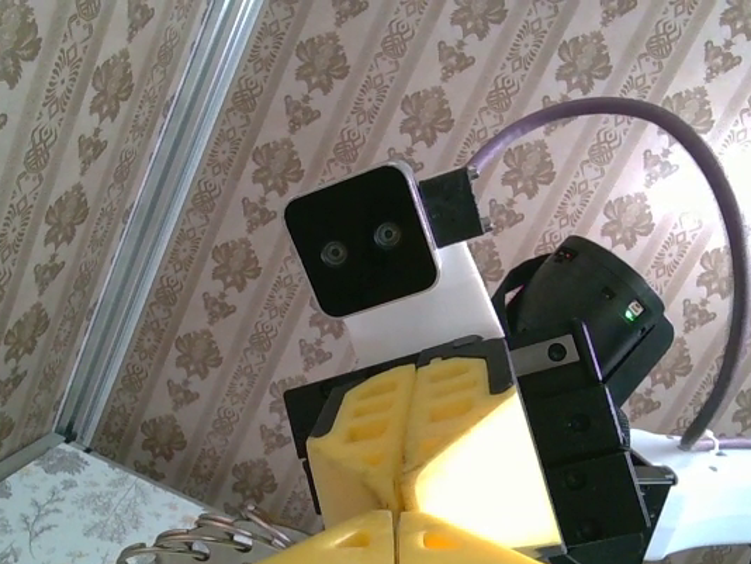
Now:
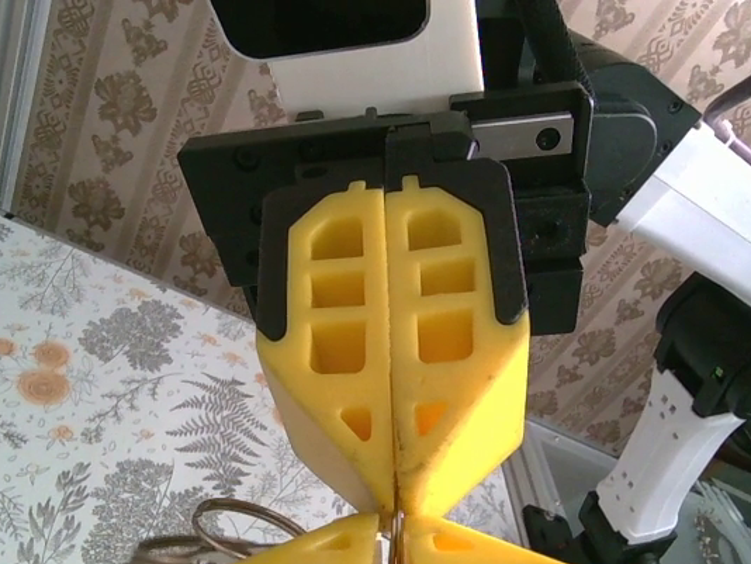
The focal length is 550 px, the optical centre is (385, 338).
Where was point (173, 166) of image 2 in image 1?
[232, 403]
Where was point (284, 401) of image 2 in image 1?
moved
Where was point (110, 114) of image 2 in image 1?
[184, 363]
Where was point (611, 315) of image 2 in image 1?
hidden
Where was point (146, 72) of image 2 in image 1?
[217, 329]
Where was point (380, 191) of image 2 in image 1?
moved
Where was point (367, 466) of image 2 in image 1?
moved
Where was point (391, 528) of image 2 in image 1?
moved
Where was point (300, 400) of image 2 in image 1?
moved
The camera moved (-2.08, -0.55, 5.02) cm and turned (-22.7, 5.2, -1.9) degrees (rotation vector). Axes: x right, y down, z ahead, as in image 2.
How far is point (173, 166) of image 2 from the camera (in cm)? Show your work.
Same point in image 1: (232, 403)
Lens distortion: small
Corrected for the turn = (232, 403) rotated by (22.7, -5.2, 1.9) degrees = (171, 173)
Disparity in y = 173 - 166 = 7 px, too small to triangulate
Depth by eye ≈ 65.8 cm
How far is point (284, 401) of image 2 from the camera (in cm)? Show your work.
Same point in image 1: it moved, so can't triangulate
Depth by eye ≈ 10.1 cm
